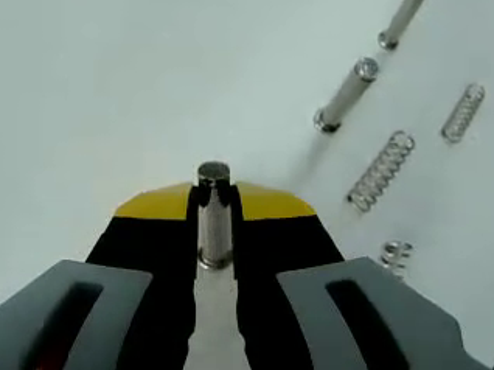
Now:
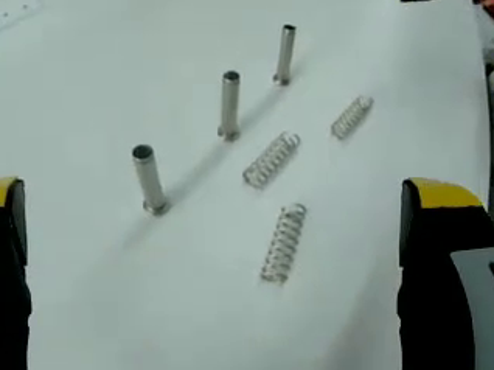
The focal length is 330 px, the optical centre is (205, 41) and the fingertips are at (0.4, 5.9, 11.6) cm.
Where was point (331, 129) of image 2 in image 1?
[442, 129]
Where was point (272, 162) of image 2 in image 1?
[384, 177]
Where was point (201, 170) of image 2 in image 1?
[295, 175]
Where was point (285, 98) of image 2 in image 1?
[390, 69]
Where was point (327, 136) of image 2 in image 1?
[436, 136]
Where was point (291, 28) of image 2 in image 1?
out of view
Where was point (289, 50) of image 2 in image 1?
[412, 12]
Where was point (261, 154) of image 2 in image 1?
[372, 165]
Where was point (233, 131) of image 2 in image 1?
[338, 123]
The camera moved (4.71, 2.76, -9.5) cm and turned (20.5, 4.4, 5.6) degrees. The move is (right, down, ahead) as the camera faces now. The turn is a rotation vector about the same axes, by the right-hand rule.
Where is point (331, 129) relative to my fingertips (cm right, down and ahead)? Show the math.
Same point in image 1: (442, 129)
Lens distortion: too large to triangulate
Depth ≈ 24.2 cm
Right of the camera ≈ 10.0 cm
Down from the camera ≈ 7.0 cm
From the fingertips = (right, down, depth) − fingertips = (10.0, 7.0, 24.2) − (0.4, 5.9, 11.6) = (9.6, 1.1, 12.6) cm
Is that point where the fingertips would close? no
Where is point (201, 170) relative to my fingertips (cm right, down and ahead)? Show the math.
Same point in image 1: (295, 175)
Lens distortion: large, but it has little effect on this depth
Corrected for the turn = (295, 175) rotated by (-20.5, -4.4, -5.6) degrees = (309, 327)
Shift in y = 327 − 170 = 157 px
Pixels from centre = 327 − 41 = 286 px
Depth = (focal length × move down − pixels from centre × move ahead) ÷ shift = (330 × 2.76 − 286 × (-9.5)) ÷ 157 = (910.8 − (-2717)) ÷ 157 = 3627.8 ÷ 157 = 23.1 cm
Right of the camera ≈ -0.3 cm
Down from the camera ≈ 9.5 cm
From the fingertips = (right, down, depth) − fingertips = (-0.3, 9.5, 23.1) − (0.4, 5.9, 11.6) = (-0.7, 3.6, 11.5) cm
Is that point where the fingertips would close? no
